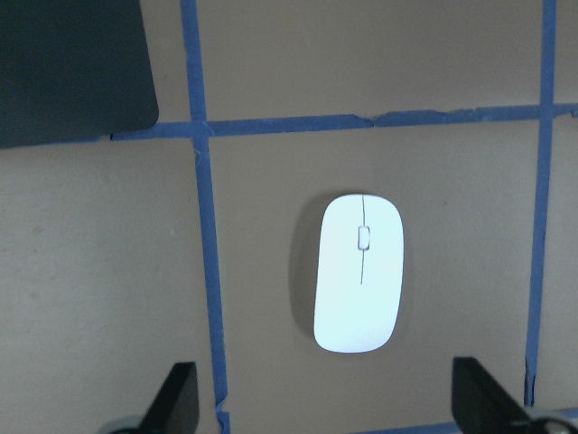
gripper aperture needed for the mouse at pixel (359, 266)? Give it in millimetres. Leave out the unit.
58
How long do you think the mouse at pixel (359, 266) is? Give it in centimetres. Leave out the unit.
11.3
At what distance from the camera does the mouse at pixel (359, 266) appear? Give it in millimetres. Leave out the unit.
279
